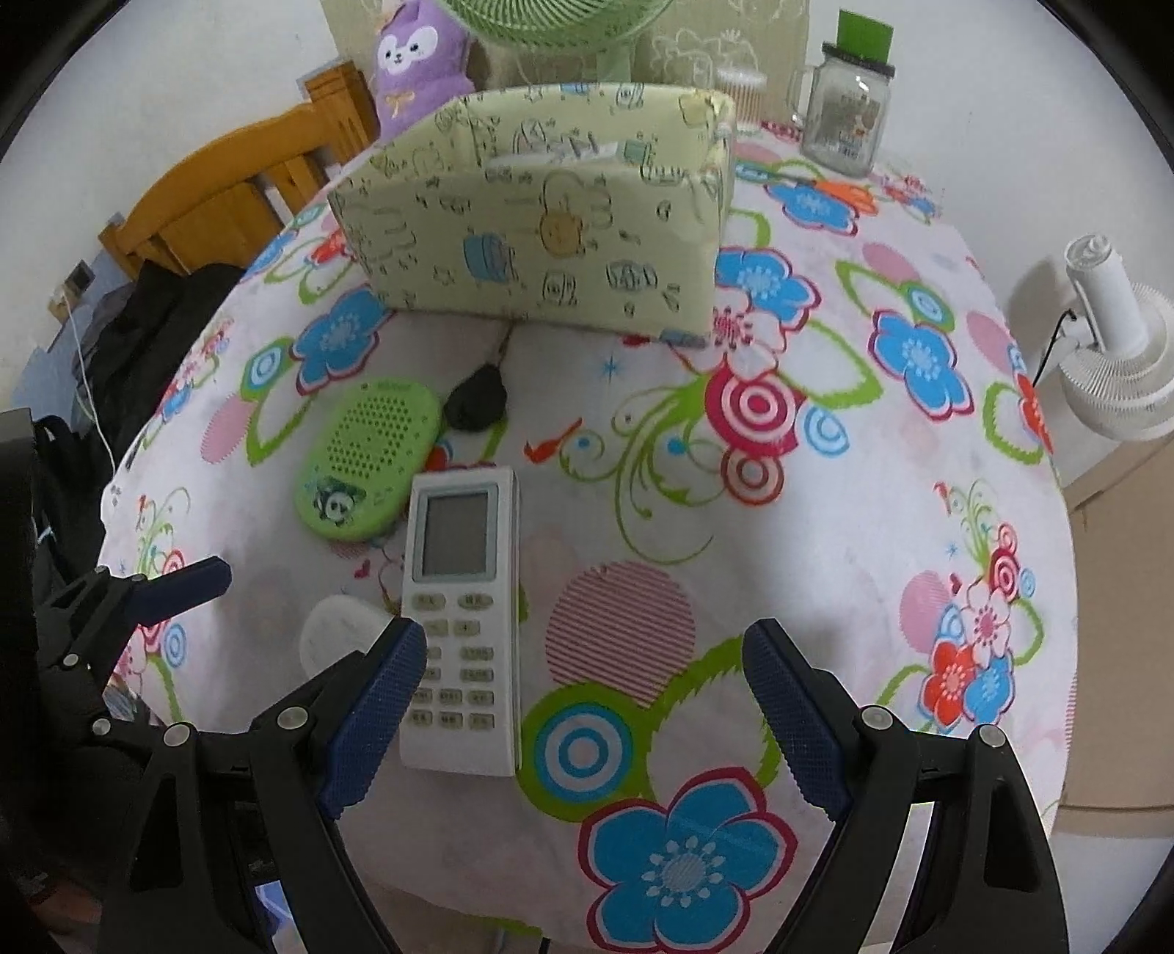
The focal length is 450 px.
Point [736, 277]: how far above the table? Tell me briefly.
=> Measured up from the table, point [736, 277] is at 0 mm.
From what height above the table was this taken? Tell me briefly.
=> The camera is 178 mm above the table.
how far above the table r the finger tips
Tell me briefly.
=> The tool tip's height over the table is 45 mm.
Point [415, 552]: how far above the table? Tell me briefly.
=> Measured up from the table, point [415, 552] is at 19 mm.
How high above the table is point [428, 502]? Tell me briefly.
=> Measured up from the table, point [428, 502] is at 19 mm.
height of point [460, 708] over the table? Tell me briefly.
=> Measured up from the table, point [460, 708] is at 19 mm.
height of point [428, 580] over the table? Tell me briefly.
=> Point [428, 580] is 19 mm above the table.
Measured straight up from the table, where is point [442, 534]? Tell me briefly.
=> Relative to the table, the height of point [442, 534] is 19 mm.
